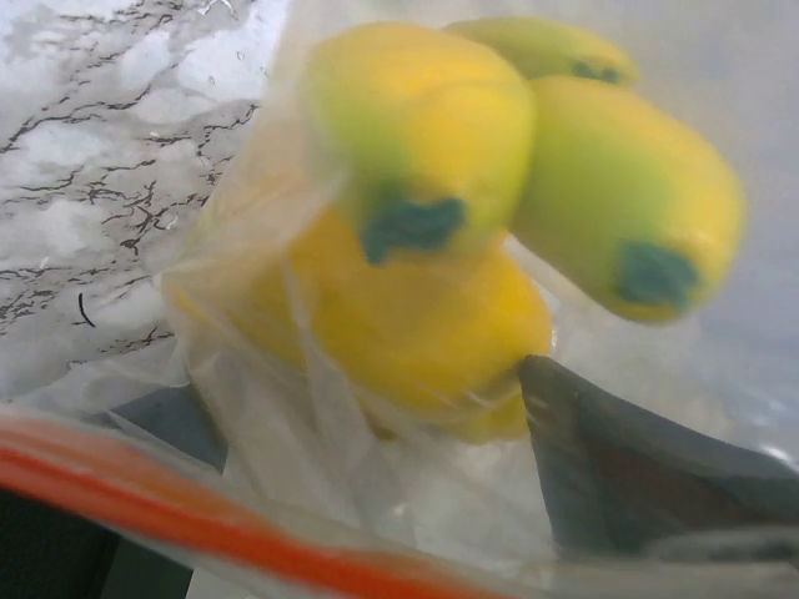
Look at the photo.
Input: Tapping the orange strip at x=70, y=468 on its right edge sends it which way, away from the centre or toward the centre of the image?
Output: away from the centre
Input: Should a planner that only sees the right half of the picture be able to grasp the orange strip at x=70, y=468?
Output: no
